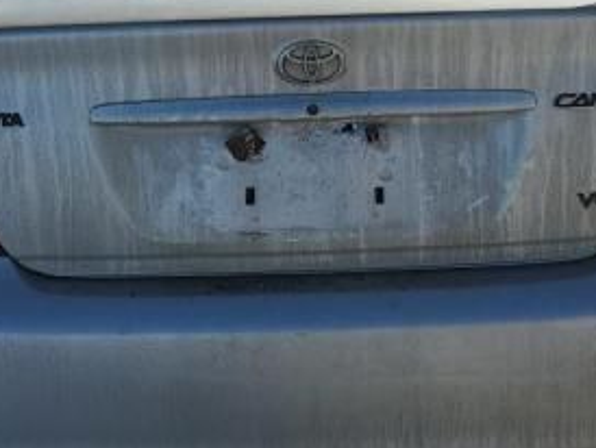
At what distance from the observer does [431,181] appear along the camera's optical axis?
1.86m

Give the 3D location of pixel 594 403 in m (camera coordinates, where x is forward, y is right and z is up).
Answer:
(1.91, 0.52, -0.31)

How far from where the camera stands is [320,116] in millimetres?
1806

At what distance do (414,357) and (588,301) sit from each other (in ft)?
1.04

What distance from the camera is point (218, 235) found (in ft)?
6.18

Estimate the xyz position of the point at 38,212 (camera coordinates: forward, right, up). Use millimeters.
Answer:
(1892, -454, 22)

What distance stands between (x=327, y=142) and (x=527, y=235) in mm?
393

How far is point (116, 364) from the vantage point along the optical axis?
6.12 ft

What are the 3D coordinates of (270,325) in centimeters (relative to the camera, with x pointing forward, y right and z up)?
(185, -5, -17)

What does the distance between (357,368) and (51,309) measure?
539 mm

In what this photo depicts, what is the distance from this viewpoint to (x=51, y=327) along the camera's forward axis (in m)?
1.87

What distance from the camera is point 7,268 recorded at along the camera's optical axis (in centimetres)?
192

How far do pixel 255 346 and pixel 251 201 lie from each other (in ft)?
0.81

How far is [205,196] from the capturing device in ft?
6.12

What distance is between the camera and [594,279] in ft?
6.23

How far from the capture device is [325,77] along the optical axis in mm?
1798

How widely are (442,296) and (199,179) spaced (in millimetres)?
466

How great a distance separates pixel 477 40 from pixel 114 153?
2.12 ft
